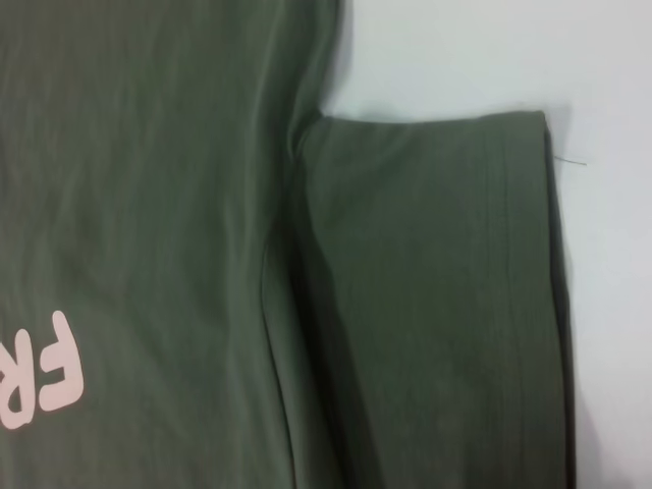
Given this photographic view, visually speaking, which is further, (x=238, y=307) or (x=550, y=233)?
(x=238, y=307)

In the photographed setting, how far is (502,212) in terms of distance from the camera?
0.673ft

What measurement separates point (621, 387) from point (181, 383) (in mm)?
173

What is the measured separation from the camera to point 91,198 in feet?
1.039

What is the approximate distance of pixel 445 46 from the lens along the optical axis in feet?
0.743

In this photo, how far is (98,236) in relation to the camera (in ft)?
1.015

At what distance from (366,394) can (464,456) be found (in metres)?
0.040

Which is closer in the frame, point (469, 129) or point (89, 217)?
point (469, 129)

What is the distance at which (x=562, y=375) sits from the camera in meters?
0.191

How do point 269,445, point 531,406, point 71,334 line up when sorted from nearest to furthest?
point 531,406, point 269,445, point 71,334

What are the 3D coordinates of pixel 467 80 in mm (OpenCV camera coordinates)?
(48, -59, 220)

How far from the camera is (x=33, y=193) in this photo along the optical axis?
0.342 metres

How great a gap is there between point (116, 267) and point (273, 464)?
0.413 ft

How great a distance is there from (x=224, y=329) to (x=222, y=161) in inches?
2.89

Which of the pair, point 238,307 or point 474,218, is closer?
point 474,218

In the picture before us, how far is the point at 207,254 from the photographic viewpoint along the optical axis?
26.9 cm

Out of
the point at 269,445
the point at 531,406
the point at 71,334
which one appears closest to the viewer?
the point at 531,406

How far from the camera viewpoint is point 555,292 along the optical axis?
19.5cm

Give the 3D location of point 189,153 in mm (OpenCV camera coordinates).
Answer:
(-65, -43, 284)

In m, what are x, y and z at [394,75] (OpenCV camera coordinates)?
(0.024, -0.065, 0.236)

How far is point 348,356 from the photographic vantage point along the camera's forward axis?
228 millimetres

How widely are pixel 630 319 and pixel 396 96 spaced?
113 millimetres

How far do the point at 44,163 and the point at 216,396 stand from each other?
0.176 meters
